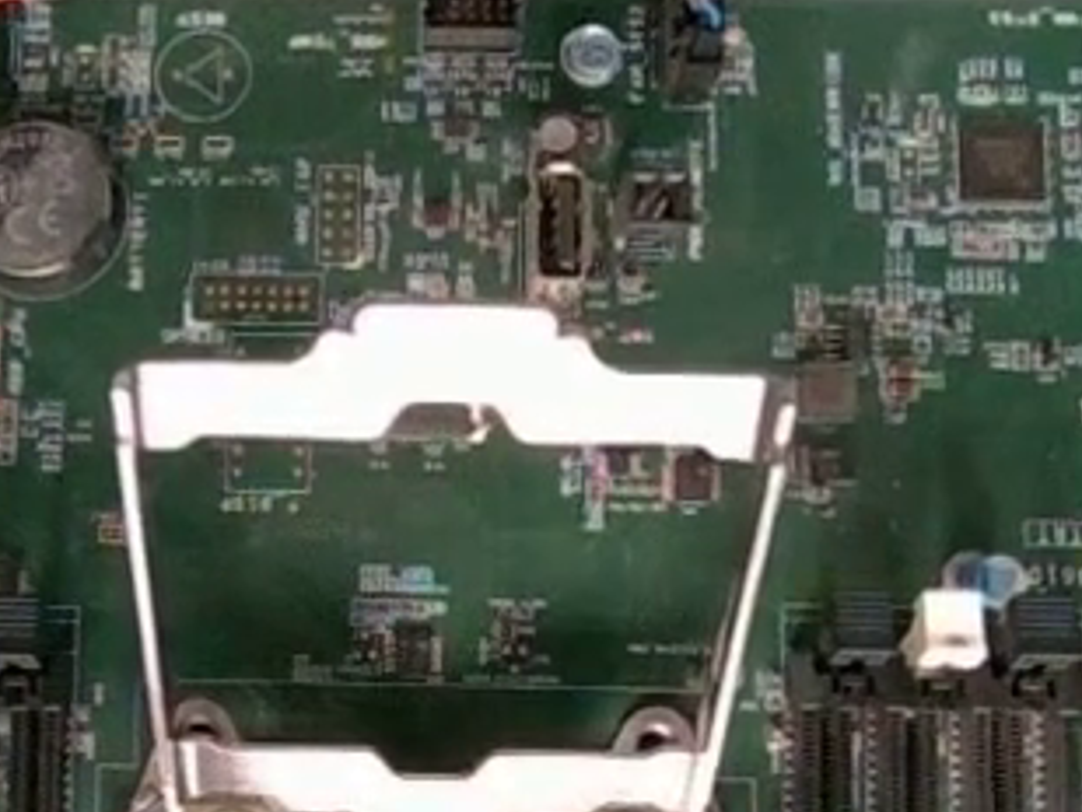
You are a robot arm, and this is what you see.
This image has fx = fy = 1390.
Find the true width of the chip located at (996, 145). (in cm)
1.1cm
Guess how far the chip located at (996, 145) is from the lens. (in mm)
175mm
